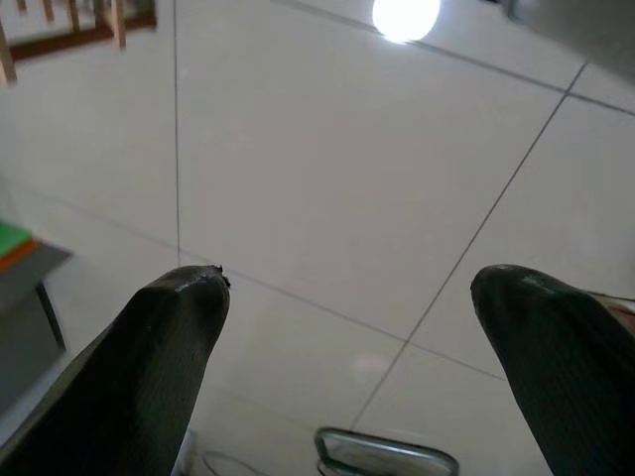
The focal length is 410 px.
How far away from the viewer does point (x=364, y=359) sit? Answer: 96.0 cm.
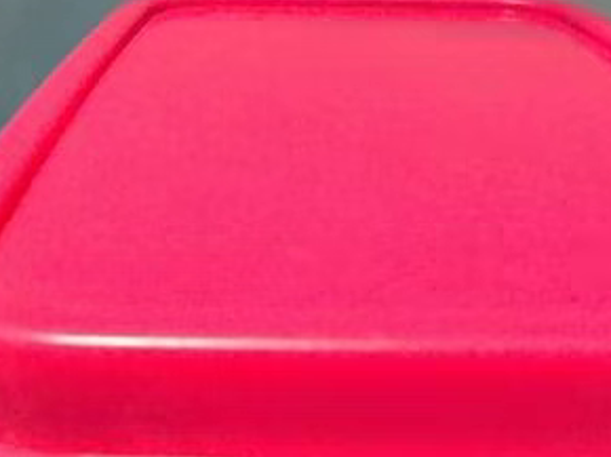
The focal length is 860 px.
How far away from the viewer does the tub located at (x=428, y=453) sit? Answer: 5.1 cm.
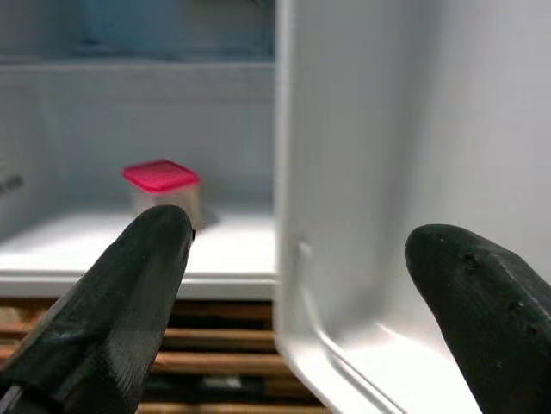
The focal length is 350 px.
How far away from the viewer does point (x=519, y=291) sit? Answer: 6.3 cm.
